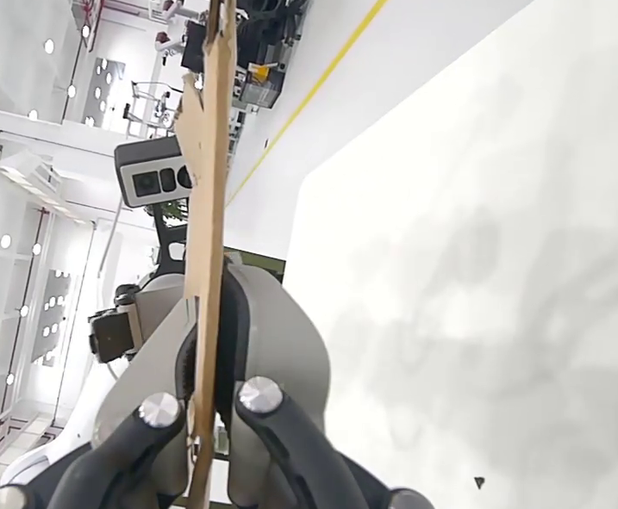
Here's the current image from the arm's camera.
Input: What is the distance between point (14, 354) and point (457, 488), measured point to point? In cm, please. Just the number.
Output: 702.8
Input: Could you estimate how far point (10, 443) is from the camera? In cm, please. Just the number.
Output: 506.9
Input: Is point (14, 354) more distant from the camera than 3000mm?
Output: Yes.
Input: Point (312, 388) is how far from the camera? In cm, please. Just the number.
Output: 9.6
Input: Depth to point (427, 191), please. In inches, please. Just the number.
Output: 15.0
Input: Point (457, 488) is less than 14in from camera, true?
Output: Yes.
